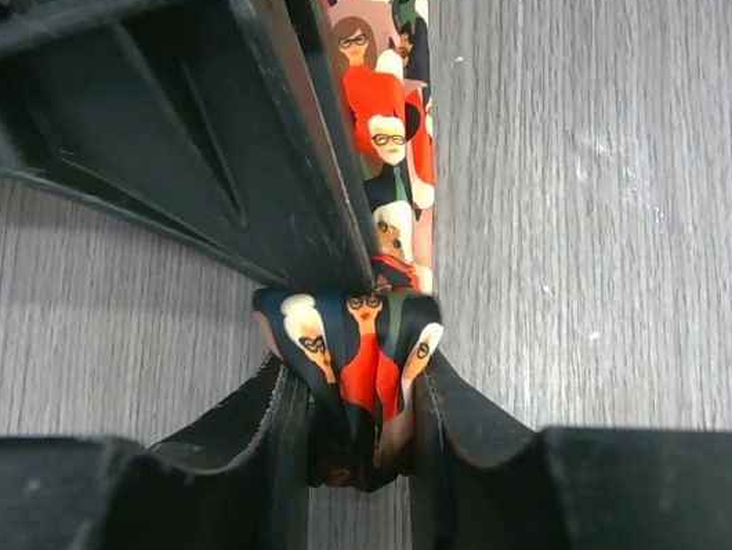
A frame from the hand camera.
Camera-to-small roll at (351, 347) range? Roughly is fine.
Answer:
11 cm
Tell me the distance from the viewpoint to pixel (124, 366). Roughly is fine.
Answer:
16 cm
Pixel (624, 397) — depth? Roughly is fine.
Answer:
15 cm
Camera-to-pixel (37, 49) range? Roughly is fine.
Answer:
9 cm
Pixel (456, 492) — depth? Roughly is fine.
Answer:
6 cm
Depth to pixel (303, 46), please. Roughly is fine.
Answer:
11 cm
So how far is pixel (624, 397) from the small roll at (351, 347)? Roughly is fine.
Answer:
9 cm
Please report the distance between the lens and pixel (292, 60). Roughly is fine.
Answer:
9 cm
